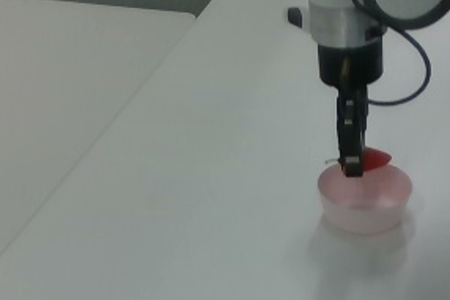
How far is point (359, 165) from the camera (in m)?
1.18
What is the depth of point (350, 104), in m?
1.12
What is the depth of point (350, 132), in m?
1.11
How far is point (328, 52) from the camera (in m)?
1.09
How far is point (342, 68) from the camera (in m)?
1.09
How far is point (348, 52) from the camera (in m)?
1.11
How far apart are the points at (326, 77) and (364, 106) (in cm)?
5.9
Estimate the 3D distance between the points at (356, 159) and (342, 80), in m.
0.11
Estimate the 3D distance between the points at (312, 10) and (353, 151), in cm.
17.5
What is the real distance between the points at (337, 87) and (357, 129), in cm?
5.5
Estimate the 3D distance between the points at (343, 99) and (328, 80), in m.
0.03
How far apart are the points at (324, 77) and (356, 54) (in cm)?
5.2
